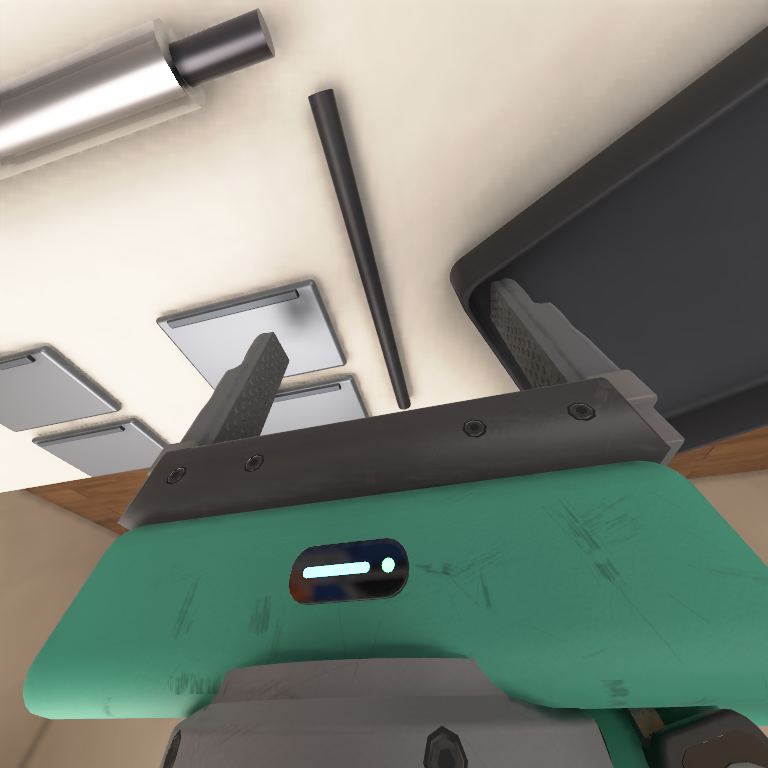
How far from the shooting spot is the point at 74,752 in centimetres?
149.3

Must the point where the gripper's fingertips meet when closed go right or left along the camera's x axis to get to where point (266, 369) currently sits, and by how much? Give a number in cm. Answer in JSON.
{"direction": "left", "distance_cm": 5.5}

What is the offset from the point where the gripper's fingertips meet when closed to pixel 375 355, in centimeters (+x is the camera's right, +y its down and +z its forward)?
(-0.4, 1.2, 4.4)

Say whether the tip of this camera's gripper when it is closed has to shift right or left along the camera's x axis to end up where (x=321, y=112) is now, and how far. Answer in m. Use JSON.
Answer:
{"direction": "left", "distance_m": 0.022}

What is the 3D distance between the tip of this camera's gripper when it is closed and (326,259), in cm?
4.5

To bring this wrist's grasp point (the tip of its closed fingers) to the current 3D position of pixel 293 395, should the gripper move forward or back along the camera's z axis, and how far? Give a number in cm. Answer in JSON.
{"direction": "forward", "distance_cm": 5.4}

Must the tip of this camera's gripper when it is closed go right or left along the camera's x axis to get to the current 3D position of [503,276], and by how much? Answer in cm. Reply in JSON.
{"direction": "right", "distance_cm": 6.6}

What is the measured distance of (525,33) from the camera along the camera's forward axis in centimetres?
10.2

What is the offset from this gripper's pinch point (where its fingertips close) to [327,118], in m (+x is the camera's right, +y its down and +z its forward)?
(-0.020, -0.069, -0.042)

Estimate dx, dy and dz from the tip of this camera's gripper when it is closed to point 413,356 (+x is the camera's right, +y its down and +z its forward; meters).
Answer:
(0.022, 0.012, 0.045)

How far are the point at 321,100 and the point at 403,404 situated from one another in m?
0.162

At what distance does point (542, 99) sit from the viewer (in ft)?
0.371

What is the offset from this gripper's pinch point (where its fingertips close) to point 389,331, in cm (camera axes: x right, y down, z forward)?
(0.5, 0.0, 2.1)

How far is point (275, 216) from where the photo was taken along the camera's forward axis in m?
0.138

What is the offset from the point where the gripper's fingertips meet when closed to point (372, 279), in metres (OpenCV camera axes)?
(-0.004, -0.023, -0.001)

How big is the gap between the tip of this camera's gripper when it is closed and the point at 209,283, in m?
0.099

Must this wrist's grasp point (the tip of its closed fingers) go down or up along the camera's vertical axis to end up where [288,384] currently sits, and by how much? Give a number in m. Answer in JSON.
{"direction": "down", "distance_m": 0.031}

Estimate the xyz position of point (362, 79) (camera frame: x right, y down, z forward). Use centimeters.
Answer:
(-0.8, -11.5, 10.9)
